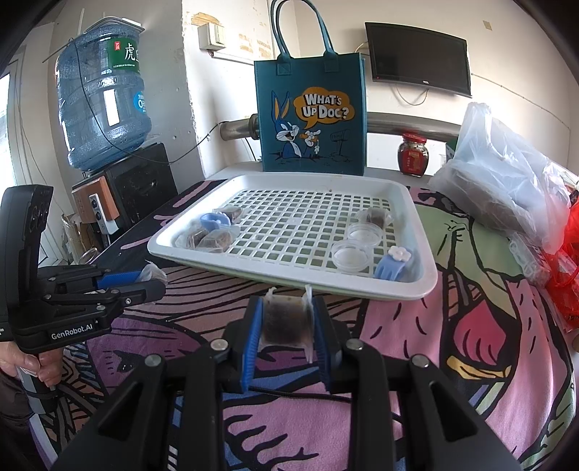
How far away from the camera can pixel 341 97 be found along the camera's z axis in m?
0.401

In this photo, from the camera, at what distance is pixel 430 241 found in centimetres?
24.7

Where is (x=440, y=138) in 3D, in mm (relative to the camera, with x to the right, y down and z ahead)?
(400, -276, 427)

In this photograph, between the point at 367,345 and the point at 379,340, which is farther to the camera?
the point at 379,340

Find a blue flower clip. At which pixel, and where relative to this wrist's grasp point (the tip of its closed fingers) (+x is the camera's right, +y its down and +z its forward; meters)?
(392, 261), offset (0.092, -0.022, 0.050)

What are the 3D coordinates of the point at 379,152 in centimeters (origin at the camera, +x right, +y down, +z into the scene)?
(67.6, -67.0, 141.7)

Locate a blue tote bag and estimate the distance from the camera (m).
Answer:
(311, 119), 0.457 m

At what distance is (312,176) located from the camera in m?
0.371

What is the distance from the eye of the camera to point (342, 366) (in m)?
0.070

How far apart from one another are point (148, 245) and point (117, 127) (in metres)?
0.358

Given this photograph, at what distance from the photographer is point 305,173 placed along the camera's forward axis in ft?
1.251

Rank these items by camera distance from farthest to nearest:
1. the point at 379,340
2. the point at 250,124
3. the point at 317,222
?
1. the point at 250,124
2. the point at 317,222
3. the point at 379,340

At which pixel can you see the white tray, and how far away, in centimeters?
(416, 290), 14.7 centimeters

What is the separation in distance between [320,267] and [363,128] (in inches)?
14.37

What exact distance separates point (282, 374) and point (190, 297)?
12.5 centimetres

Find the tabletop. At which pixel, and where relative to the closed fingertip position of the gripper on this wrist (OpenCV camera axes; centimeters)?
(452, 362), offset (12.9, 5.6, -1.0)

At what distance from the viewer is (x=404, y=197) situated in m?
0.281

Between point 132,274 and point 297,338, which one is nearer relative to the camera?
point 297,338

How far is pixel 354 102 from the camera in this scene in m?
0.393

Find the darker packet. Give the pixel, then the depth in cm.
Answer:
[286,320], 11.4 cm

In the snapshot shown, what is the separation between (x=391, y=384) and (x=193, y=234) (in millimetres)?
249

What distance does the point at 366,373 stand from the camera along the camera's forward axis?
0.199 ft
